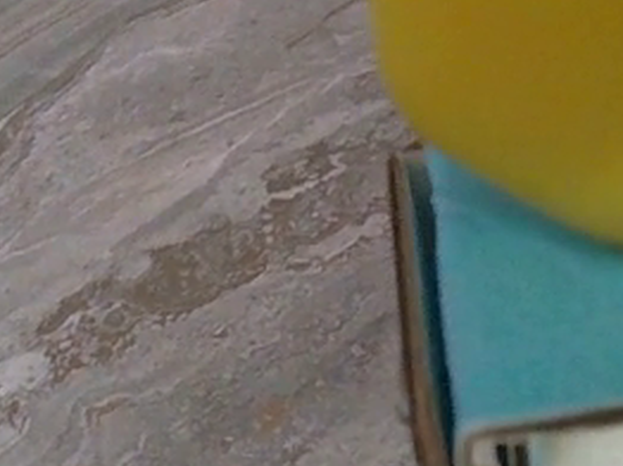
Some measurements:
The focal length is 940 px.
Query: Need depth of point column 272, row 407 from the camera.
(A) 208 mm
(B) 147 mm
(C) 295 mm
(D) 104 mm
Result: (A) 208 mm
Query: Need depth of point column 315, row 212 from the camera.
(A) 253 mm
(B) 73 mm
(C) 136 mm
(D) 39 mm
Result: (A) 253 mm
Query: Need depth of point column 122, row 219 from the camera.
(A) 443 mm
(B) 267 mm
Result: (B) 267 mm
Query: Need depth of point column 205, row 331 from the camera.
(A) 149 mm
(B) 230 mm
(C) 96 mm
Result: (B) 230 mm
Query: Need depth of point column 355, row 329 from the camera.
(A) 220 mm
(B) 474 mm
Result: (A) 220 mm
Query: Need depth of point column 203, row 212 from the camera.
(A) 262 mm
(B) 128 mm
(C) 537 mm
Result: (A) 262 mm
